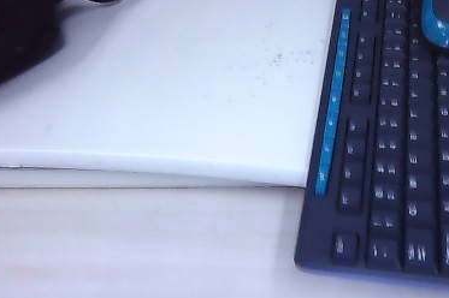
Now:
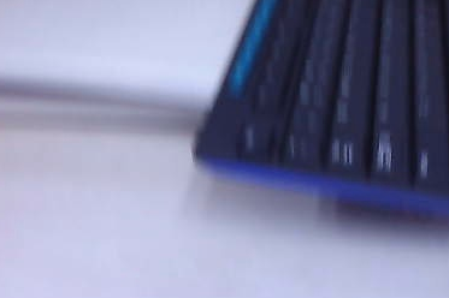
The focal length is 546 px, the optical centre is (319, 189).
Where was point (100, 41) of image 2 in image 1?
[191, 125]
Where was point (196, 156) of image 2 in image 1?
[297, 262]
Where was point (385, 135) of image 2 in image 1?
out of view
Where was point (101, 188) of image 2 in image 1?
[206, 254]
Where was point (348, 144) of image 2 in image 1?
[421, 244]
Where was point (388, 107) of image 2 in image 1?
out of view
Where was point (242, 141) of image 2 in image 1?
[334, 245]
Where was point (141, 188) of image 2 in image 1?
[238, 252]
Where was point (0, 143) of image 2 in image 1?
[114, 212]
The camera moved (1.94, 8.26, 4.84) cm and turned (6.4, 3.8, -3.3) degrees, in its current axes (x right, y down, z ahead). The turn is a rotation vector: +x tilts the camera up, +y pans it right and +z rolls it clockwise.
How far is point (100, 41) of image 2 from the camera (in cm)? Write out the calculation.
Match in image 1: (191, 125)
Lens distortion: small
Without the rotation = (191, 125) rotated by (-6.4, -3.8, 3.3) degrees = (155, 177)
Shift in y = 177 - 41 = 136 px
Pixels from centre = 177 - 189 = -12 px
Depth = (focal length × move down - pixels from centre × move ahead) / shift = (546 × 8.26 - (-12) × 4.84) / 136 = (4509.96 - (-58.08)) / 136 = 4568.04 / 136 = 33.6 cm
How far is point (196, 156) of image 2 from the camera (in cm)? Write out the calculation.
Match in image 1: (297, 262)
Lens distortion: small
Without the rotation = (297, 262) rotated by (-6.4, -3.8, 3.3) degrees = (254, 323)
Shift in y = 323 - 156 = 167 px
Pixels from centre = 323 - 189 = 134 px
Depth = (focal length × move down - pixels from centre × move ahead) / shift = (546 × 8.26 - 134 × 4.84) / 167 = (4509.96 - 648.56) / 167 = 3861.4 / 167 = 23.1 cm
